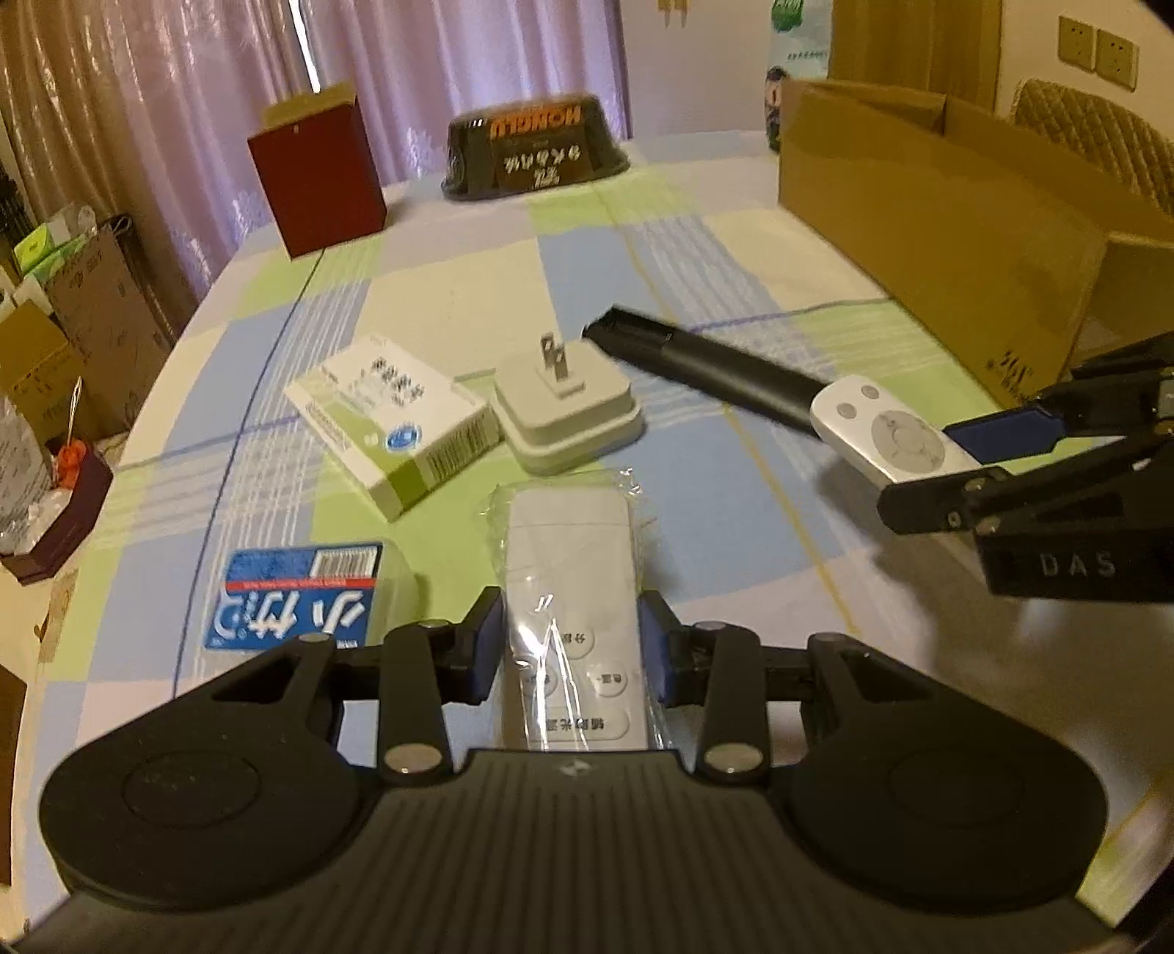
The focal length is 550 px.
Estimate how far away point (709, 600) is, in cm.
20.1
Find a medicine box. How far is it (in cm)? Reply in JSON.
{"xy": [393, 419], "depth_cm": 25.8}
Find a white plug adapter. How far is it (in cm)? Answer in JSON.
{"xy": [569, 412], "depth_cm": 24.3}
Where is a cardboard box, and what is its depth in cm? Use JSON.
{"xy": [947, 228], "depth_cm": 24.8}
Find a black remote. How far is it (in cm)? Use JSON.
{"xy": [705, 364], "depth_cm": 28.1}
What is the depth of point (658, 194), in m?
0.483
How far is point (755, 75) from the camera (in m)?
0.661
